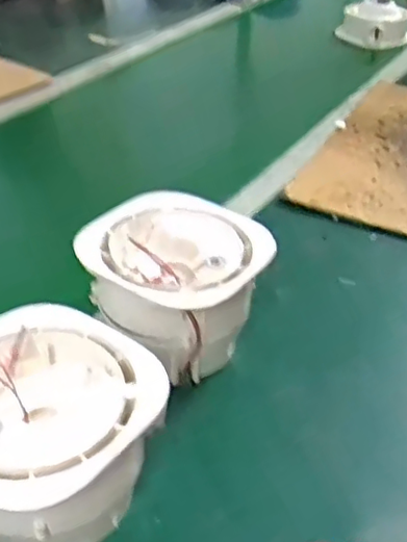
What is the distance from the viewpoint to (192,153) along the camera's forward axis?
194.9 centimetres

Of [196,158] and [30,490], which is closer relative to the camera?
[30,490]

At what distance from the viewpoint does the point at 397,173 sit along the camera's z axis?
837mm

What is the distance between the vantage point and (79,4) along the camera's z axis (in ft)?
5.523

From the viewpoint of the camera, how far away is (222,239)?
52.6 centimetres

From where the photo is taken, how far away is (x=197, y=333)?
47.9 cm

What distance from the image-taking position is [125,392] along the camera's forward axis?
392 mm

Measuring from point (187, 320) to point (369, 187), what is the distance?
1.325 feet

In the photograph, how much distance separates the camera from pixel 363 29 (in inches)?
53.48

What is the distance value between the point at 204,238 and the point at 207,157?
1448 mm

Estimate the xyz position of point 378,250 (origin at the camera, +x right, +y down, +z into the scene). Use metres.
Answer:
(0.188, -0.022, 0.681)

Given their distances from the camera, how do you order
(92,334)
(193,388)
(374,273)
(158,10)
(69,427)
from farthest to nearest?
(158,10) → (374,273) → (193,388) → (92,334) → (69,427)

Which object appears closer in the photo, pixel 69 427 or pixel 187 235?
pixel 69 427

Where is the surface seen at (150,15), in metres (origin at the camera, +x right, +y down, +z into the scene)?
(-0.147, -0.709, 1.775)

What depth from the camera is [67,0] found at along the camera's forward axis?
175.3cm

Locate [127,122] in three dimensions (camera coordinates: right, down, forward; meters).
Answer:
(-0.234, -0.458, 1.961)

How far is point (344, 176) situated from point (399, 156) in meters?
0.127

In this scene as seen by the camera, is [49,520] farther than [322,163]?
No

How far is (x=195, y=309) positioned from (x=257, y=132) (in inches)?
58.51

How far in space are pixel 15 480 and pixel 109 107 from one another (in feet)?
5.692

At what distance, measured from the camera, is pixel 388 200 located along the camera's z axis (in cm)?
77.0

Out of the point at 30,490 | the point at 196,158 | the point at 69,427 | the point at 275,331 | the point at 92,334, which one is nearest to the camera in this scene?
the point at 30,490

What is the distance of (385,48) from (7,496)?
1.269 m
